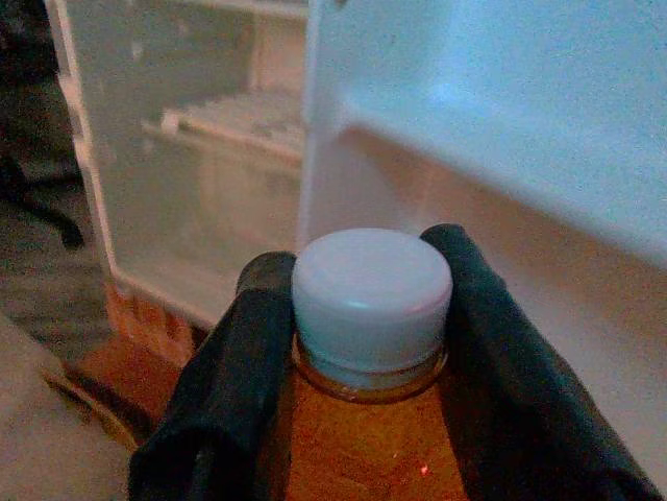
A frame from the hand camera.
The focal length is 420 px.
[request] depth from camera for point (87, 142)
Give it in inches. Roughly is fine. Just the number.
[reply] 22
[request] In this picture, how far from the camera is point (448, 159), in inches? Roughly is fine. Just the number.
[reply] 7
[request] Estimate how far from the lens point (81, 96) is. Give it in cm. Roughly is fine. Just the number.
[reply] 52
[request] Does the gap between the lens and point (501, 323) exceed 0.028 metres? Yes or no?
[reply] yes
